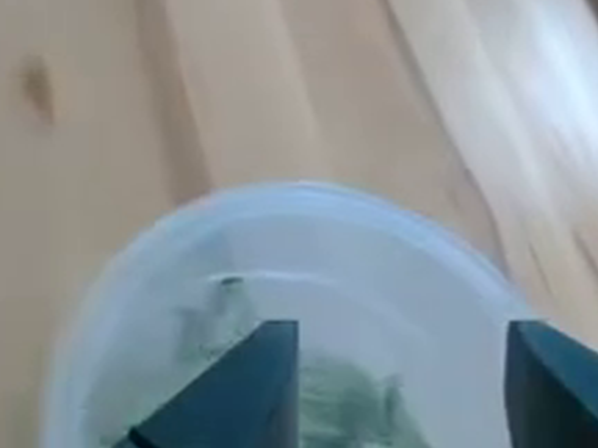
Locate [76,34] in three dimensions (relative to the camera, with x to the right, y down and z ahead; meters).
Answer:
(-0.071, -0.061, 0.291)

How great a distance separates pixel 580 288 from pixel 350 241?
0.520ft

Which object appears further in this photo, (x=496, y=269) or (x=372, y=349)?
(x=496, y=269)

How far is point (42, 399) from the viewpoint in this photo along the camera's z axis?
0.749ft

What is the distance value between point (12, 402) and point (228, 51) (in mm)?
142

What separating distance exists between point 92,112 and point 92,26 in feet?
0.11

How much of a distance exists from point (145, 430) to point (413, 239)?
0.12 metres

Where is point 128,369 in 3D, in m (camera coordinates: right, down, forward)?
(-0.029, 0.025, 0.158)

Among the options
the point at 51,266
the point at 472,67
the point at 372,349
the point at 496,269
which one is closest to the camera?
the point at 372,349

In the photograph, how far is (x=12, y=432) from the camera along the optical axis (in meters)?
0.22

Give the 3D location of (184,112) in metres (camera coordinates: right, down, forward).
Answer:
(-0.036, -0.036, 0.291)

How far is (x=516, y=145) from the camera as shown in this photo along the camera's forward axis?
1.122 feet

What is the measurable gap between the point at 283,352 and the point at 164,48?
0.22 metres

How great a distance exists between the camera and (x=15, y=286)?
241mm

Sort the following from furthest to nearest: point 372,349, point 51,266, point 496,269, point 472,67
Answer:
point 472,67 → point 496,269 → point 51,266 → point 372,349

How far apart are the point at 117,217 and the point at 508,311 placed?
124 millimetres

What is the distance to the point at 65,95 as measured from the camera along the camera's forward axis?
0.909 feet

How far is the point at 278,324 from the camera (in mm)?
105

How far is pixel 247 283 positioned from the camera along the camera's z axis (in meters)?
0.18

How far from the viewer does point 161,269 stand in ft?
0.54

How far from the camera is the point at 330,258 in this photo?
7.44 inches
